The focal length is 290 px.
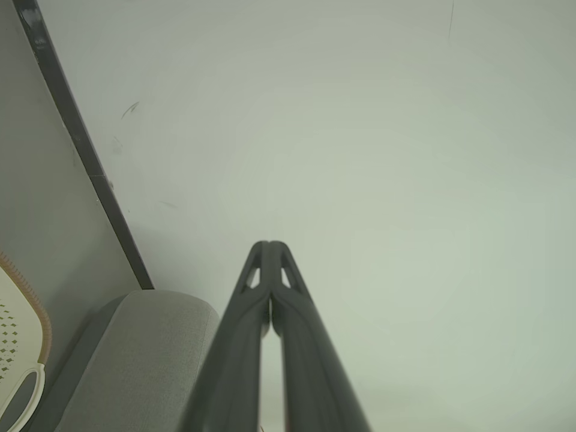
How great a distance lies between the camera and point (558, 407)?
4.942ft

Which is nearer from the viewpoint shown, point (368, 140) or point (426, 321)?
point (368, 140)

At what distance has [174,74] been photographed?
27.55 inches

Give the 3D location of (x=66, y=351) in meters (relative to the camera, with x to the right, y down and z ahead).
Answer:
(-0.546, 0.336, 0.668)

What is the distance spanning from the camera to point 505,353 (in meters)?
1.252

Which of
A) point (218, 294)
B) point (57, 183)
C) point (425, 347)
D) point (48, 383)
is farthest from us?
point (425, 347)

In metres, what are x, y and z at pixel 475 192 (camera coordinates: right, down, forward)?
(0.544, -0.066, 0.863)

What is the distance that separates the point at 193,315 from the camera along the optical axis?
0.734 m

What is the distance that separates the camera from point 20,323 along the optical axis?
40.8 centimetres

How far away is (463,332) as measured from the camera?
3.872 ft

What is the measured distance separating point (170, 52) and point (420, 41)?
57.3 cm

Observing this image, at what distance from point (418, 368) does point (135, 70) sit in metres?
1.536

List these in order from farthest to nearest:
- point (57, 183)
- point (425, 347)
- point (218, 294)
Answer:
point (425, 347), point (218, 294), point (57, 183)

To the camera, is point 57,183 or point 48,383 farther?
point 57,183

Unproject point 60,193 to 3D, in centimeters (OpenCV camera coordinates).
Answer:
(-57.7, -5.8, 71.0)

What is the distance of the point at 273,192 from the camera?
0.859 m

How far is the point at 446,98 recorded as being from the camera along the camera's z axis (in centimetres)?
73.7

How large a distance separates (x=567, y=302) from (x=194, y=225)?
4.631ft

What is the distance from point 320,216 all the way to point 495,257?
61.5 centimetres

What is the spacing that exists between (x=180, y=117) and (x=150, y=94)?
0.088 meters

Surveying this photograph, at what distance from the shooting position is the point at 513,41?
2.219ft

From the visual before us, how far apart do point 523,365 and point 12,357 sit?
181.2 cm

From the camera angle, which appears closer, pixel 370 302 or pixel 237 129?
pixel 237 129
